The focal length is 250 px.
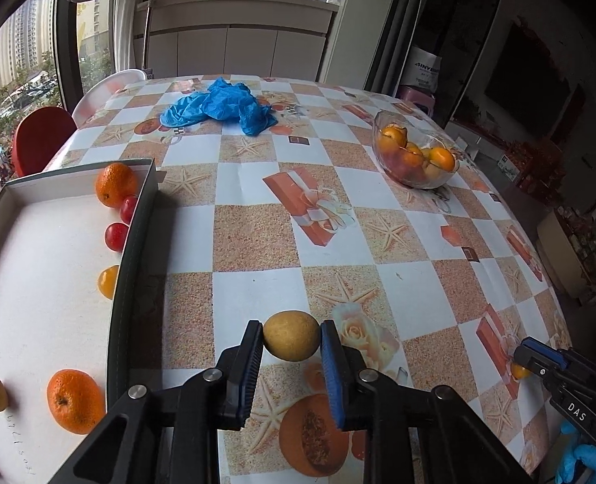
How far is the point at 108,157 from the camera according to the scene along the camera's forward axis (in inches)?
8.86

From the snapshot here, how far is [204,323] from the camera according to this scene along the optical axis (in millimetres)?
140

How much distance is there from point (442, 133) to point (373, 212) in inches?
15.75

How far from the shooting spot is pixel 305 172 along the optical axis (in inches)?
9.97

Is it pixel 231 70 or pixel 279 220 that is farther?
pixel 231 70

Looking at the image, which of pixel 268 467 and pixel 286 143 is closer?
pixel 268 467

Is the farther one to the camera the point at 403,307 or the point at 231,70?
the point at 231,70

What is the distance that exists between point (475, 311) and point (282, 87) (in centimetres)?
48.8

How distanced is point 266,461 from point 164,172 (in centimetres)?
25.4

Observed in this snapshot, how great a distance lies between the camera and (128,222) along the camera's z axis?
16.2cm

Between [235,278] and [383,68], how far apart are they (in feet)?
5.291

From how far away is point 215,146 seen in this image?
0.854ft

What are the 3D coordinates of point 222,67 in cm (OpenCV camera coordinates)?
(-43.2, -104.7, 117.8)

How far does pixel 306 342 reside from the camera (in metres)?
0.104

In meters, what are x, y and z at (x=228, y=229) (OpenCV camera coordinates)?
(-0.054, -0.010, 0.189)

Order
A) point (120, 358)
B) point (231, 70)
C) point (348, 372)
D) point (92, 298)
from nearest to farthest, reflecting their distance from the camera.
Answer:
point (348, 372) < point (120, 358) < point (92, 298) < point (231, 70)

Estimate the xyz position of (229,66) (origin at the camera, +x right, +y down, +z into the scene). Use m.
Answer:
(-0.388, -1.052, 1.178)

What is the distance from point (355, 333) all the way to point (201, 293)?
0.345 feet

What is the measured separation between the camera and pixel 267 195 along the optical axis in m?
0.221

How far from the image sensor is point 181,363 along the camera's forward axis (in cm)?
12.2

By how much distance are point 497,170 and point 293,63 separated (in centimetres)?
249.6

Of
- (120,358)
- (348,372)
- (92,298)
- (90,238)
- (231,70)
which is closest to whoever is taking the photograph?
(348,372)

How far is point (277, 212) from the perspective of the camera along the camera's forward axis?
0.209 meters
